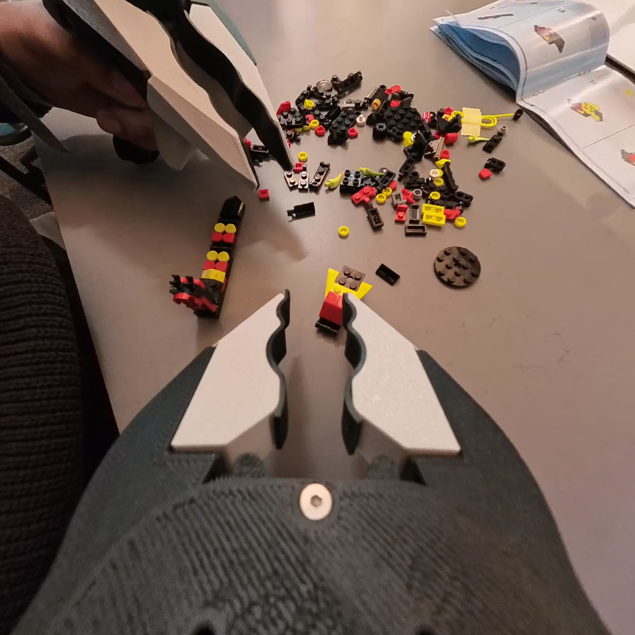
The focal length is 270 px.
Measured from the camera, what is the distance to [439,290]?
18.9cm

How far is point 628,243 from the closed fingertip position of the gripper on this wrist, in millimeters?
234

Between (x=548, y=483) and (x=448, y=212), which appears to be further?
(x=448, y=212)

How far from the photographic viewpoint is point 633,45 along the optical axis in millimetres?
257

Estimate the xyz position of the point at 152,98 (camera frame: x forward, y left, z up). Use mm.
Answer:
(132, 81, 108)

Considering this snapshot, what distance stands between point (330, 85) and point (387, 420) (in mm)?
311

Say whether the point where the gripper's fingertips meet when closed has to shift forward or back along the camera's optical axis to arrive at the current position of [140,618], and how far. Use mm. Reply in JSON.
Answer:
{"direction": "back", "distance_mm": 115}

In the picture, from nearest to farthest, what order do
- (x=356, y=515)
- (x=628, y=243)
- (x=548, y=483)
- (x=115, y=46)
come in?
1. (x=356, y=515)
2. (x=115, y=46)
3. (x=548, y=483)
4. (x=628, y=243)

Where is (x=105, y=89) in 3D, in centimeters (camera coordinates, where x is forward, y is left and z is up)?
(16.7, 13.3, 14.3)

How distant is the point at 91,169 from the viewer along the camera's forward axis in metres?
0.23

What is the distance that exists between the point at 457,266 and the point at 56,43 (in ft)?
0.92

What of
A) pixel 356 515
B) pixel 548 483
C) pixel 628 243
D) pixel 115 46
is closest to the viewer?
pixel 356 515

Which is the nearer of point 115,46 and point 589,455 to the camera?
point 115,46

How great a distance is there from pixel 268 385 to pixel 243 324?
0.03m

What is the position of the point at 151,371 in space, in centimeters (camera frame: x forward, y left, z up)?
(17.7, 11.0, -3.6)

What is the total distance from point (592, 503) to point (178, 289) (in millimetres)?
259

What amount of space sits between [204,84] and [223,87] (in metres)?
0.01

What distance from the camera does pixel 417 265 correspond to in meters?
0.20

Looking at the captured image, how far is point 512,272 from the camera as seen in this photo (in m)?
0.19

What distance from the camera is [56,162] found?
238 mm

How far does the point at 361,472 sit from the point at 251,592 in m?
0.13

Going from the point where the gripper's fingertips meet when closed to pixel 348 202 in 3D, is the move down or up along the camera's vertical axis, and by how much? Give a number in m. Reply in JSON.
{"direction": "up", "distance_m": 0.079}

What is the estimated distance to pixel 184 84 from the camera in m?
0.13

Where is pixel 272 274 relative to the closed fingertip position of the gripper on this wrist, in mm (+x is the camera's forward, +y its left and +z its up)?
(44, 33, 17)

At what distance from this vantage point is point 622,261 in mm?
190

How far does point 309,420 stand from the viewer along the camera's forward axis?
0.16 metres

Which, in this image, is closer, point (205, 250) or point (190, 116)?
point (190, 116)
